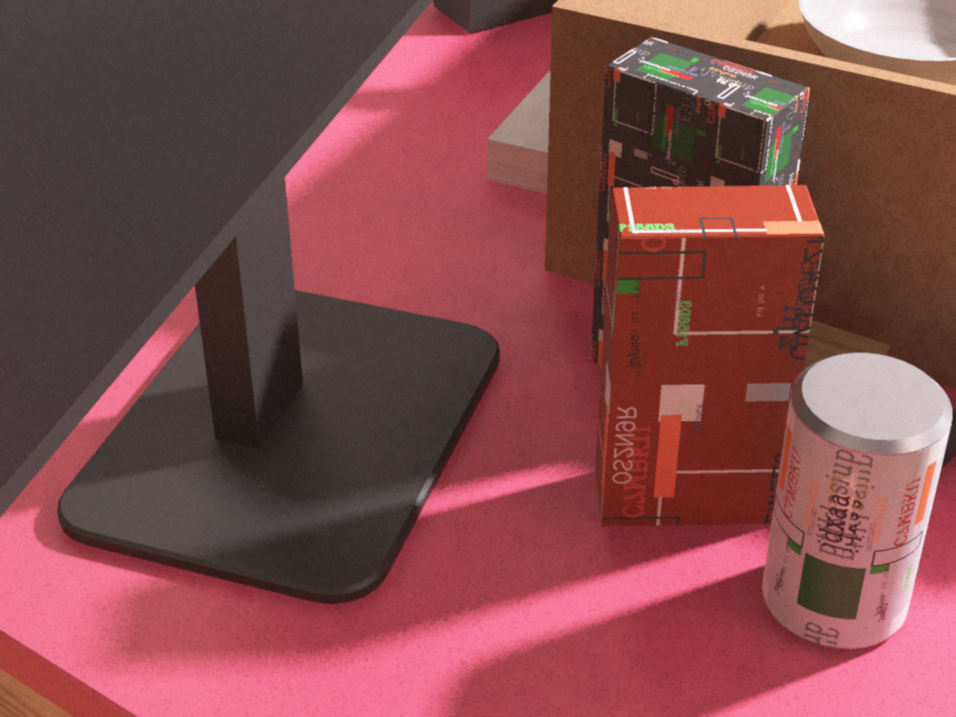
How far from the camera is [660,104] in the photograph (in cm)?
76.1

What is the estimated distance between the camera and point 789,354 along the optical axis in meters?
0.712

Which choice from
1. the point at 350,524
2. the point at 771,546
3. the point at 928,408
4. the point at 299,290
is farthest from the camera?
the point at 299,290

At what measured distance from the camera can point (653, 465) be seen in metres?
0.751

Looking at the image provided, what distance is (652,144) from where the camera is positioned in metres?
0.776

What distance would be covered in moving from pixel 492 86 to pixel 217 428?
0.427 meters

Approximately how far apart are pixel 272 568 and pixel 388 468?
87mm

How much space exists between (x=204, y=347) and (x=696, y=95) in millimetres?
265

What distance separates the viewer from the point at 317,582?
73.1 cm

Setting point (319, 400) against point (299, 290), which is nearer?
point (319, 400)

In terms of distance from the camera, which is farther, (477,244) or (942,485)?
(477,244)

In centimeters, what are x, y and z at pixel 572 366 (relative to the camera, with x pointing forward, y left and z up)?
(87.6, -5.2, -0.4)

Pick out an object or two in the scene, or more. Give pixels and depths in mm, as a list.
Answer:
- can (853,498): 653 mm
- box (701,349): 710 mm

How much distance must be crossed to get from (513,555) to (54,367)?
0.873ft

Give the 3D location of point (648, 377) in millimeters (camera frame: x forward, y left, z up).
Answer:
(719, -77, -9)

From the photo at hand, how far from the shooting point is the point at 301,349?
0.872m

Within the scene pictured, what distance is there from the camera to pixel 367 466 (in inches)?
31.31

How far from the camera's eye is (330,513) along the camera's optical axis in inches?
30.24
